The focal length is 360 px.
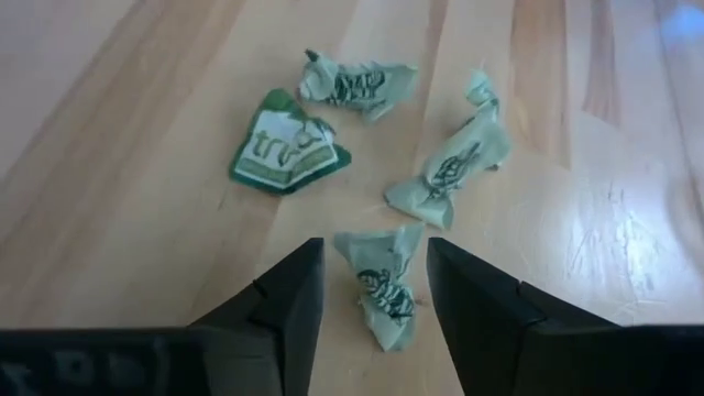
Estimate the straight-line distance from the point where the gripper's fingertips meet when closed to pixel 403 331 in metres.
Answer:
0.032

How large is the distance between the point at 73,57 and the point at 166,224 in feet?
0.213

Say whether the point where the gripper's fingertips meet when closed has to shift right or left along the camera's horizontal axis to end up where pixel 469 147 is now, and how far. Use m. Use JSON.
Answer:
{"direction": "right", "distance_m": 0.033}

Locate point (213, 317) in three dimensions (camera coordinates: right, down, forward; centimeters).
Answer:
(-2.3, 2.1, 6.1)

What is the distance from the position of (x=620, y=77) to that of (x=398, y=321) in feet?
0.781

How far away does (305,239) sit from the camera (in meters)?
0.122

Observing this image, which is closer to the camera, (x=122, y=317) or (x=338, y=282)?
(x=122, y=317)

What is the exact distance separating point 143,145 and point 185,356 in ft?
0.324

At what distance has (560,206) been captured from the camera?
6.79 inches

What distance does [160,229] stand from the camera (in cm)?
10.8

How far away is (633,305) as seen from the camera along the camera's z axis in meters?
0.166

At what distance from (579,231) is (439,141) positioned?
0.271 ft

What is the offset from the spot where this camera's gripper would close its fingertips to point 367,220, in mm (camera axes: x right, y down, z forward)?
(-4, -10, 24)

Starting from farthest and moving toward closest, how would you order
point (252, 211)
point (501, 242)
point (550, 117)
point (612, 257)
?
point (550, 117), point (612, 257), point (501, 242), point (252, 211)

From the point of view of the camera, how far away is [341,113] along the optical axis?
14.6 cm

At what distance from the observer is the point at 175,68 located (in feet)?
0.419

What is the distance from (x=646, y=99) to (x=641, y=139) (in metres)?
0.040

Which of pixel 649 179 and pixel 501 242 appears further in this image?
pixel 649 179

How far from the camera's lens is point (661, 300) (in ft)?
0.570

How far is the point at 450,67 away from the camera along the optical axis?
0.180 meters

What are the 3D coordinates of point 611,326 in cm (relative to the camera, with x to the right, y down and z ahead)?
(4.4, 2.2, 6.0)

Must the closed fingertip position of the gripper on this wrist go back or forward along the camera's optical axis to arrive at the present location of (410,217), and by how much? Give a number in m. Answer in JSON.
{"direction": "forward", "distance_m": 0.031}

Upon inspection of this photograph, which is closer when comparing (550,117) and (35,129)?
(35,129)

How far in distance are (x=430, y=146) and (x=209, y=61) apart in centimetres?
9.6

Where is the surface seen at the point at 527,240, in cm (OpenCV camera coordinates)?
(7.8, 1.9, 15.7)

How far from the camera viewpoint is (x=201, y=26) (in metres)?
0.138

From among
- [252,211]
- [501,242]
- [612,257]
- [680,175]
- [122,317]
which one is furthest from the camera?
[680,175]
